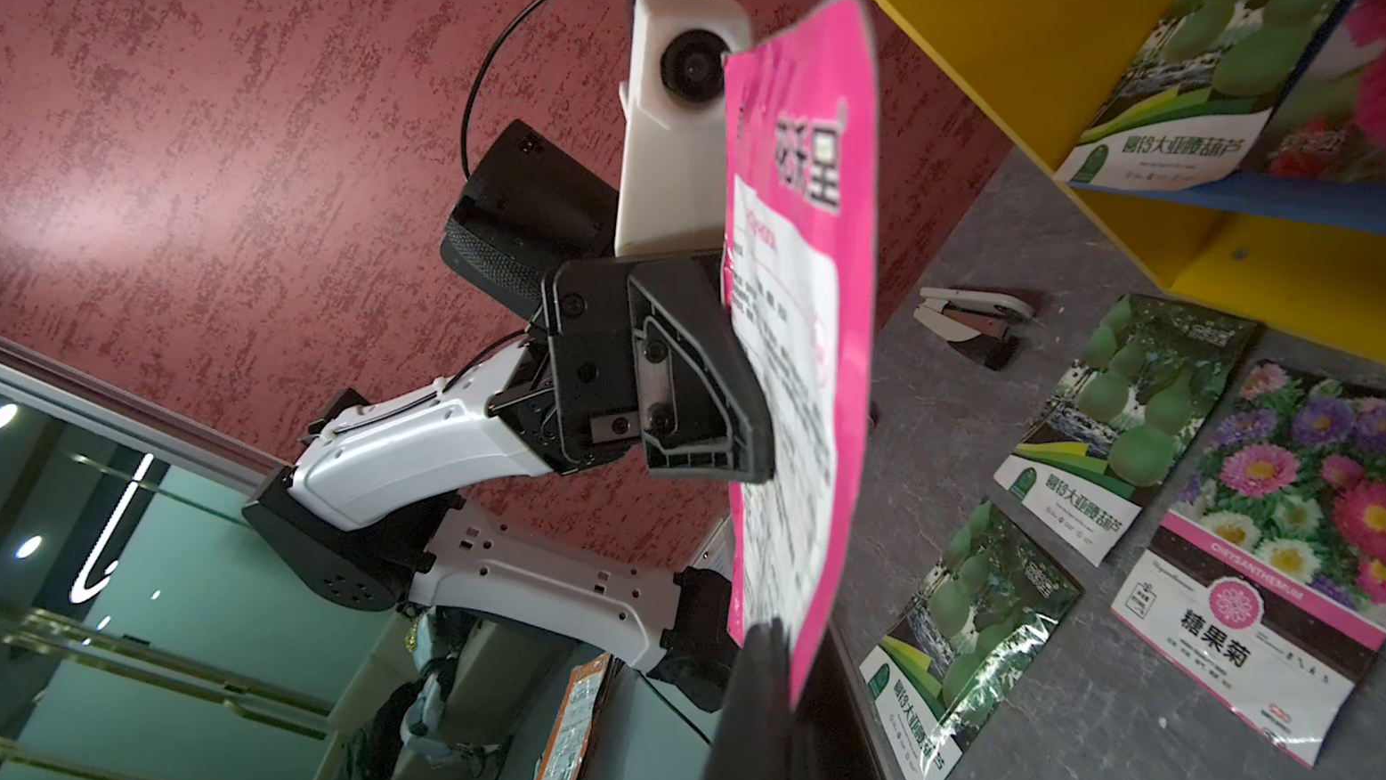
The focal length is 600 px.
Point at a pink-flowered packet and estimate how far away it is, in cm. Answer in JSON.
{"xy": [803, 86], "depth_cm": 6.8}
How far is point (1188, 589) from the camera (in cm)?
33.9
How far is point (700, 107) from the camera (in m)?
0.179
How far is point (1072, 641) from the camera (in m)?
0.380
